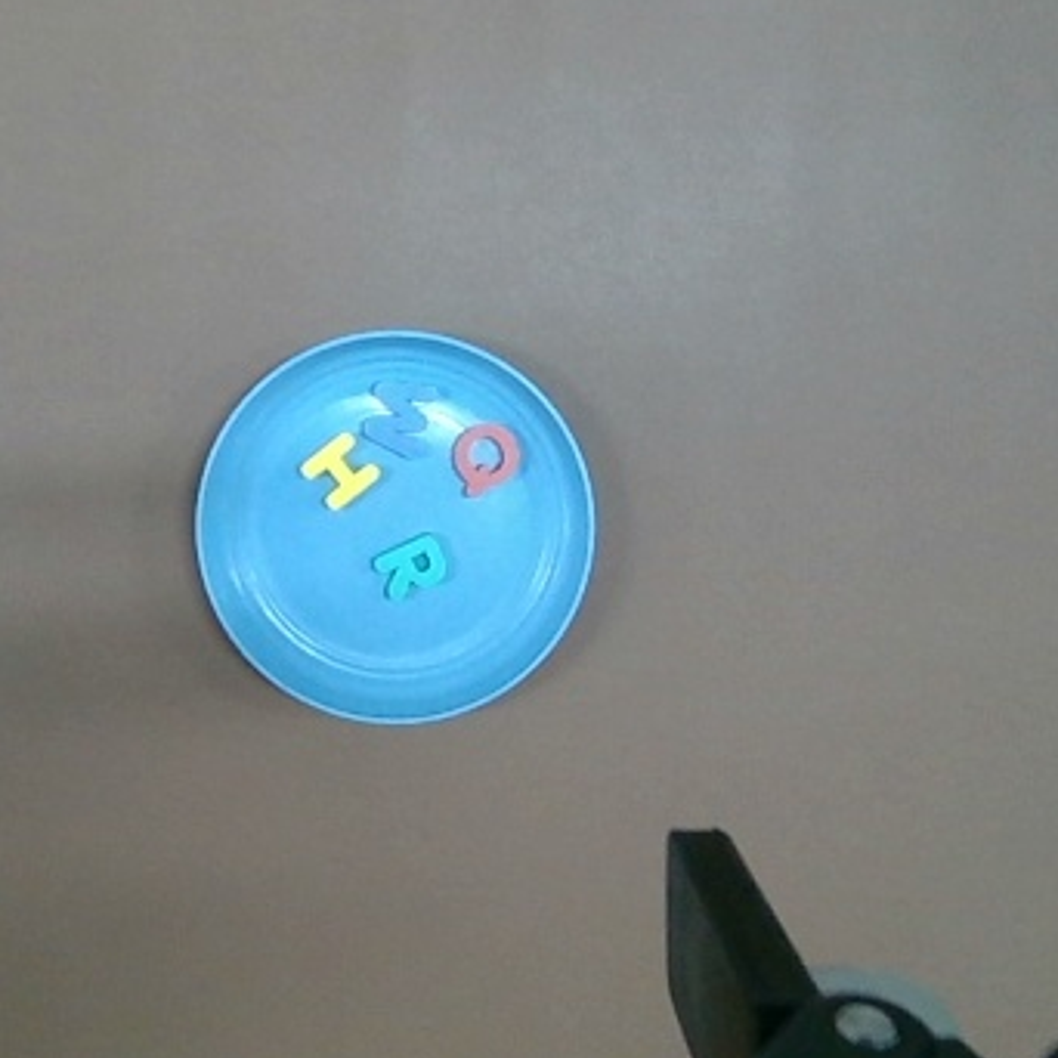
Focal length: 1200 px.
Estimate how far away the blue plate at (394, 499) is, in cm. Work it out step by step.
Real size ≈ 19.7 cm
Opposite edges: (196, 527), (592, 527)
Size in pixels = 592 - 196 = 396 px
Depth = focal length · real size / size in pixels = 1200 · 19.7 / 396 = 59.7 cm
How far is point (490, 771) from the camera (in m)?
0.627
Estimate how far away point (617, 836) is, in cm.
62.9
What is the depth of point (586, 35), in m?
0.601
